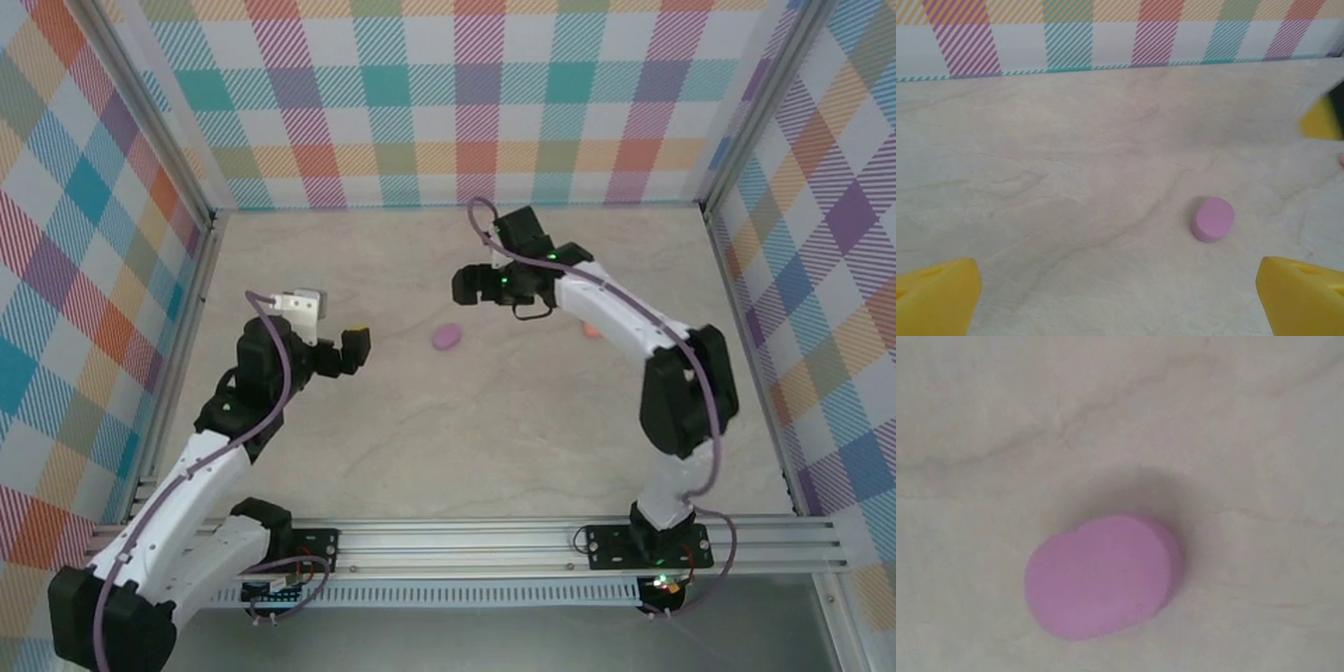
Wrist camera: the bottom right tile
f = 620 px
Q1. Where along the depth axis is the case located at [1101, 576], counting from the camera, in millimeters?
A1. Around 227 millimeters.

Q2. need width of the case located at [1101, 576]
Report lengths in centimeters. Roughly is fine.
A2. Around 4 centimeters.

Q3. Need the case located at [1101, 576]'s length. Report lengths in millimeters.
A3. Around 63 millimeters.

